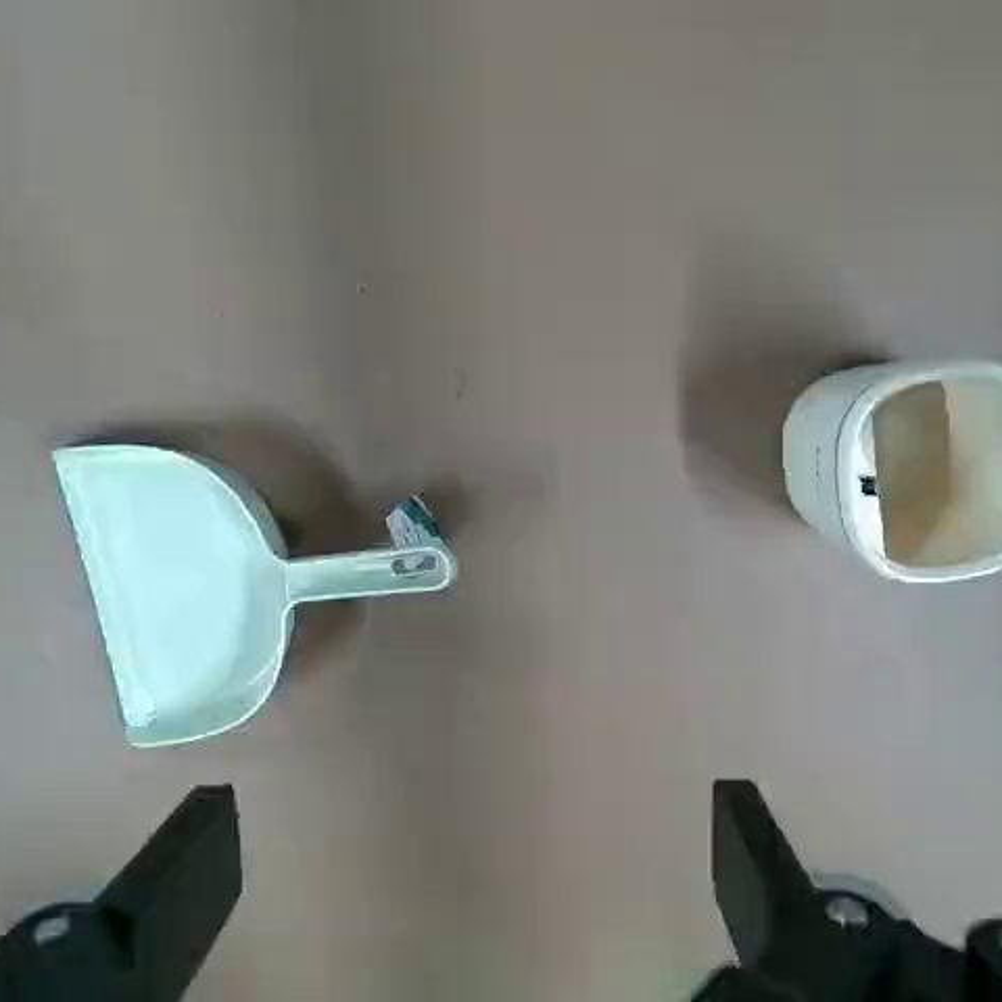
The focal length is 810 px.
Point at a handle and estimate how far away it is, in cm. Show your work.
Location: (414, 568)
Edges: (287, 582), (453, 566)
Span in the image = √((453 - 287)² + (582 - 566)²) = 167 px
True span ≈ 11.6 cm
Depth = focal length × true span / span in the image = 810 × 11.6 / 167 = 56.3 cm
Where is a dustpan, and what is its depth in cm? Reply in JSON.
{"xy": [197, 585], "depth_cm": 61.6}
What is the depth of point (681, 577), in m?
0.619
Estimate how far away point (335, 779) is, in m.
0.646
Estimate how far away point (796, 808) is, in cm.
65.3
